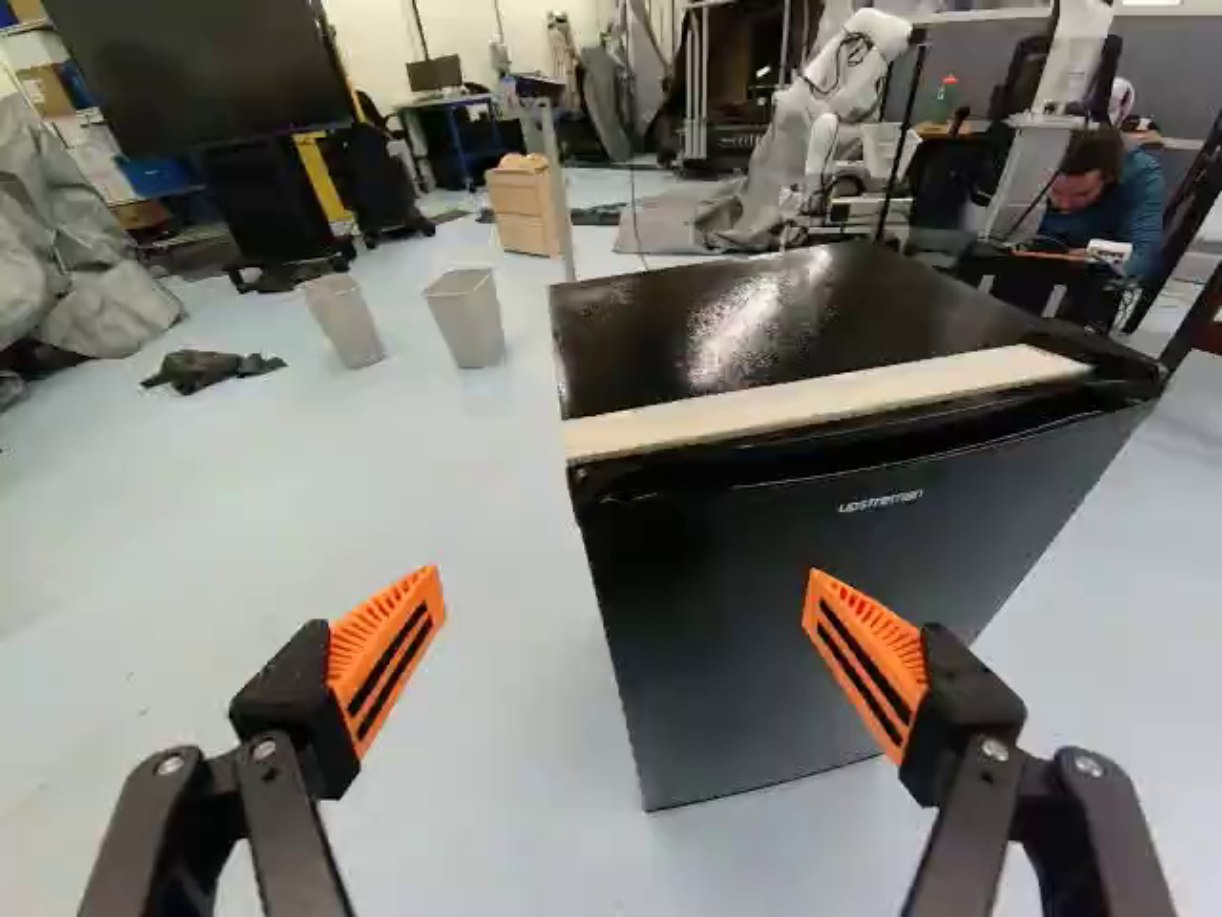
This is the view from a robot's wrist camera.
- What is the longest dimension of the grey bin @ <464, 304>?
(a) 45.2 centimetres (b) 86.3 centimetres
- (a)
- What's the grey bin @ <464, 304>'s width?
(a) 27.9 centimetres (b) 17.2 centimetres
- (a)
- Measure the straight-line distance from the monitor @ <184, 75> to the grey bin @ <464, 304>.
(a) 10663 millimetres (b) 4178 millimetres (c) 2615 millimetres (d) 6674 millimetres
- (c)
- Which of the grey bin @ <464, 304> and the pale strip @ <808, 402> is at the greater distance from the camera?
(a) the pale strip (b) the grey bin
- (b)
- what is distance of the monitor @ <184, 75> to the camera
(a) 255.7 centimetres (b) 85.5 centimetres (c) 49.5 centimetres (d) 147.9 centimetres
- (a)
